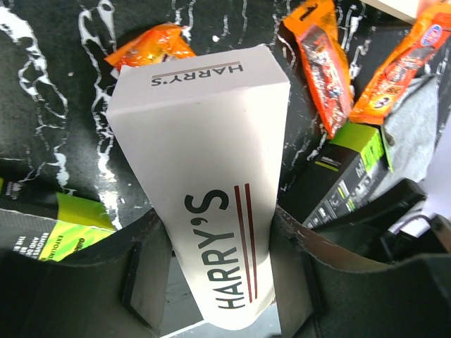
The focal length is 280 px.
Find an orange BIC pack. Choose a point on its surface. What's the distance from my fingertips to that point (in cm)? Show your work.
Where the fingertips would meet: pixel (223, 207), depth ≈ 14.9 cm
Orange BIC pack: pixel (312, 22), depth ≈ 30.0 cm
Forward = object depth − fingertip depth = 30.0 − 14.9 = 15.1 cm
Right of the fingertips ≈ 9.7 cm
Down from the fingertips ≈ -18.4 cm
Straight-line distance = √(forward² + right² + down²) = √(15.1² + 9.7² + (-18.4)²) = 25.7 cm
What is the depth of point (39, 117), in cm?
20.6
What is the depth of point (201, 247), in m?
0.131
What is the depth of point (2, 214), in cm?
16.9
